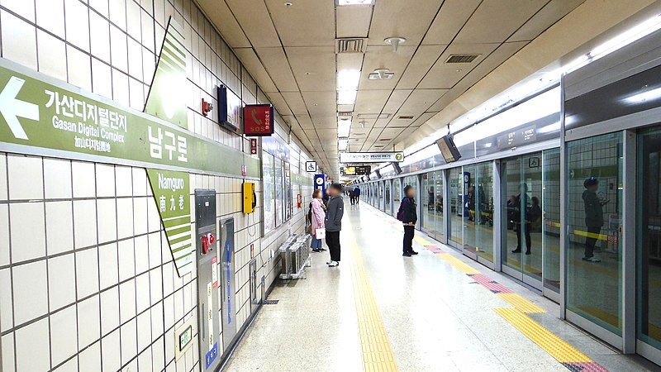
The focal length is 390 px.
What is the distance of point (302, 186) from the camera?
1244 centimetres

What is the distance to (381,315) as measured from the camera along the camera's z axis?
14.9 ft

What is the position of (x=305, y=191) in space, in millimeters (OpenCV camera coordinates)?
(-864, 184, 13430)

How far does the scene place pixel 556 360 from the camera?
130 inches

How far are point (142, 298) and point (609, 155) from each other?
400 cm

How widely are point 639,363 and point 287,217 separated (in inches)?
238

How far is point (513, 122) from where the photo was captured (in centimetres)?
589

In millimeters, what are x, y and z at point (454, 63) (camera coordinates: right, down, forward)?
(1498, -1478, 4719)

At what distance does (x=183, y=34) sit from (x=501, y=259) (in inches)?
239

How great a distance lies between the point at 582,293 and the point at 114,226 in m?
4.30

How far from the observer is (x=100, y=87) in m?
1.73

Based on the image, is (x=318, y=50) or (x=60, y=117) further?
(x=318, y=50)

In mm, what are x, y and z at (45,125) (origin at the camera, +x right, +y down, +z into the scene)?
(-982, -210, 1352)

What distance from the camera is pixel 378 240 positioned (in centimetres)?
1084

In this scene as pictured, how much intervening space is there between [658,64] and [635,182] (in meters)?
0.98

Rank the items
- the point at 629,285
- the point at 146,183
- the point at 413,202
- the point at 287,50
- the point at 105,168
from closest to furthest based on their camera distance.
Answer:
the point at 105,168 → the point at 146,183 → the point at 629,285 → the point at 287,50 → the point at 413,202

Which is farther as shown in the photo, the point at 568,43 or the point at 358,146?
the point at 358,146

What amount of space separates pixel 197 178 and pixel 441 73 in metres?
3.65

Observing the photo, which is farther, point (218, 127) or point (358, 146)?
point (358, 146)

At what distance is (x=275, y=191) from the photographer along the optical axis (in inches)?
244

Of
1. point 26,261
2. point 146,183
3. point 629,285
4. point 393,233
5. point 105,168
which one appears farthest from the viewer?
point 393,233

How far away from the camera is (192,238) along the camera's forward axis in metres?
2.74

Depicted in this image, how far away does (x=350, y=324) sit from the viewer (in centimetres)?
424
